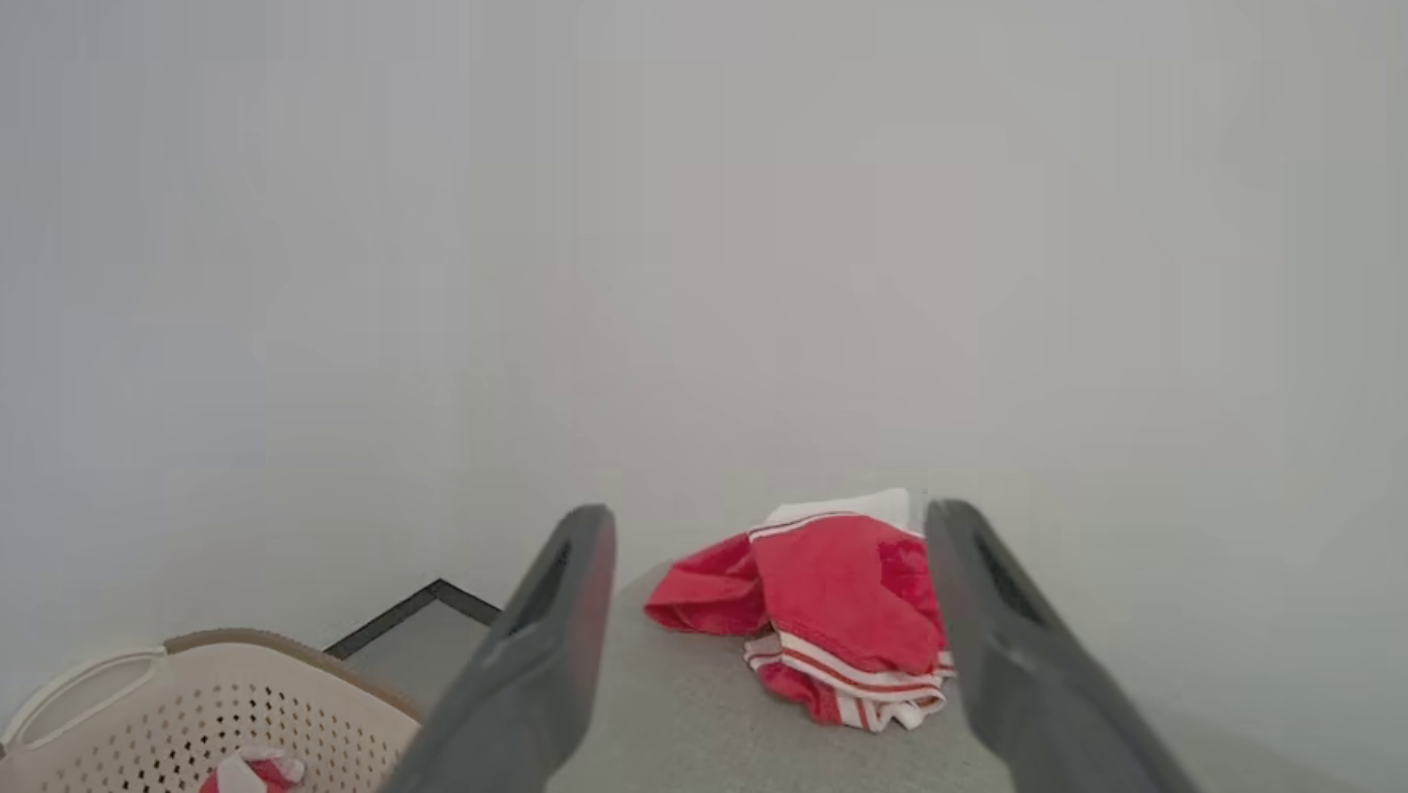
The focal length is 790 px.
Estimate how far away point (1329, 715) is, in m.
0.573
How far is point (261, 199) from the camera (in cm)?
55.7
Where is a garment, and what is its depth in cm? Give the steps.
Pixel: (813, 586)
Endpoints: (779, 507), (809, 712)
Apparent span = √((809 − 779)² + (712 − 507)²) = 207 px
Physical span ≈ 11.3 cm
Depth = focal length × physical span ÷ apparent span = 790 × 11.3 ÷ 207 = 43.1 cm
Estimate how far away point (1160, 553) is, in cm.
58.6
